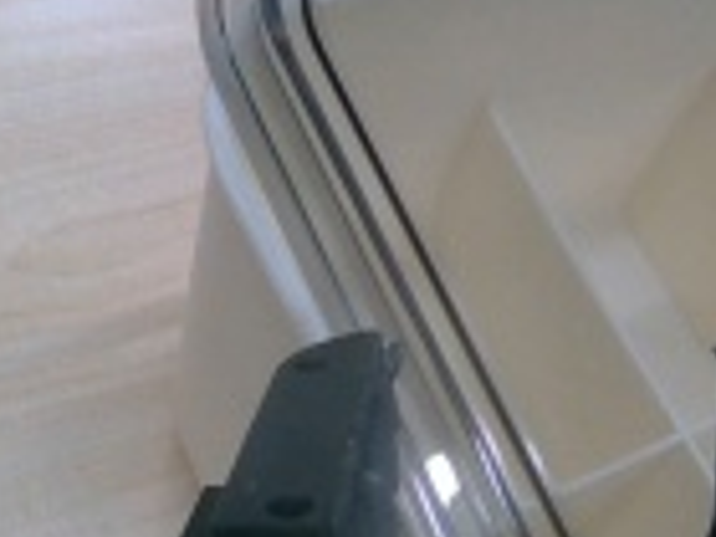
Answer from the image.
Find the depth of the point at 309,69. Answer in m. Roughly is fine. about 0.12 meters
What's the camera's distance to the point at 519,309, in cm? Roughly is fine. about 18 centimeters
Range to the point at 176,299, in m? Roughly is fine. about 0.21 meters
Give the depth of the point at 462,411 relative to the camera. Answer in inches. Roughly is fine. about 4 inches
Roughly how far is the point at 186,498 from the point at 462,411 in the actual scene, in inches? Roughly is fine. about 4 inches
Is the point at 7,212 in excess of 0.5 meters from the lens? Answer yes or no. no
